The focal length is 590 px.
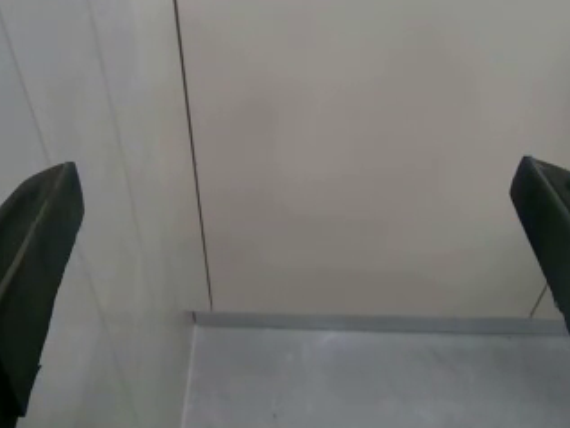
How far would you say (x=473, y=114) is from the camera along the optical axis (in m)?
0.579

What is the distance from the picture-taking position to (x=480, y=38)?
0.525 m

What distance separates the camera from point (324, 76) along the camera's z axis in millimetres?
544

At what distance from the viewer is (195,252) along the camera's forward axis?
2.329 ft

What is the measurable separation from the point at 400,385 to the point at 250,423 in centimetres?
20.6

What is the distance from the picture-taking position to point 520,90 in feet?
1.846

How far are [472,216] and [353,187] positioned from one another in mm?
143

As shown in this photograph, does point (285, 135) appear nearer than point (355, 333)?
Yes

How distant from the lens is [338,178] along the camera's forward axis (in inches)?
24.86

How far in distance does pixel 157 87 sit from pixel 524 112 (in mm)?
357

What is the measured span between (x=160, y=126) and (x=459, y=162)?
0.310m

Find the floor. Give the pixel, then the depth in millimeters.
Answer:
(365, 416), 756 millimeters

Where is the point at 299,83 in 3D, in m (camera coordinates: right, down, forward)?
(0.013, -0.123, 0.550)

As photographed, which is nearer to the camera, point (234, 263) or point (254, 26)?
point (254, 26)

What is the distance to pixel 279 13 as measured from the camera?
19.69 inches

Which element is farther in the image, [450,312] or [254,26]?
[450,312]

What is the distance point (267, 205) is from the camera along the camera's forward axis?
2.144ft

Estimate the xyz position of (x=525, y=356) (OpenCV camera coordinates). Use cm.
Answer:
(33.5, 19.9, 82.8)
